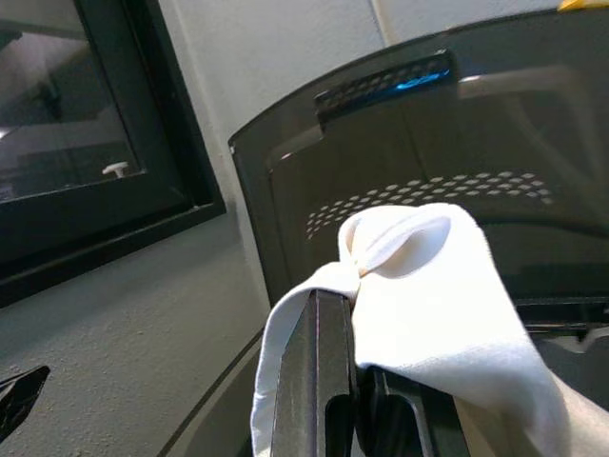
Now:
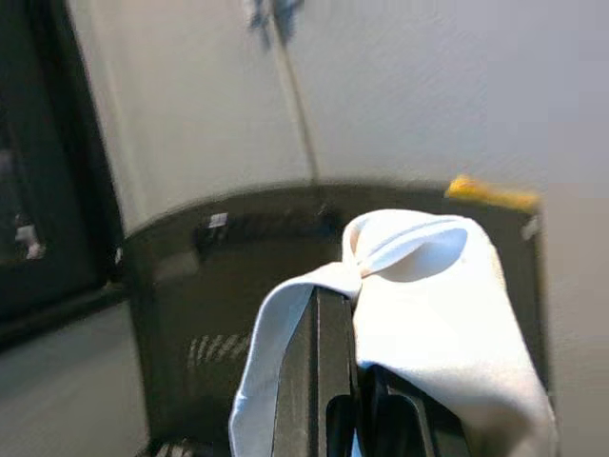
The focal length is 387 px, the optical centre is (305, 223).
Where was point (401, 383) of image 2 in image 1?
on the gripper
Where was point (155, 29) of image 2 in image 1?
out of view
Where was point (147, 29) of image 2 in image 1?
out of view
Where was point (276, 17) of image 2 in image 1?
out of view
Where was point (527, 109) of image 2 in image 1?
out of view
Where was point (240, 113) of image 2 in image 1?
[313, 17]
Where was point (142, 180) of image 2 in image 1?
[214, 101]
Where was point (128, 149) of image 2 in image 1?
[199, 73]
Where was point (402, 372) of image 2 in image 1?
on the gripper
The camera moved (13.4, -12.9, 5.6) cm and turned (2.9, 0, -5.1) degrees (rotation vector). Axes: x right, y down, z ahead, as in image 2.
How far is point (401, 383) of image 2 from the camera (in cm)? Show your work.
Match in image 1: it moves with the camera, so can't triangulate
Depth ~ 6.8 cm
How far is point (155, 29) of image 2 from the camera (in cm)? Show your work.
Match in image 1: out of view, so can't triangulate
Depth ~ 60.3 cm
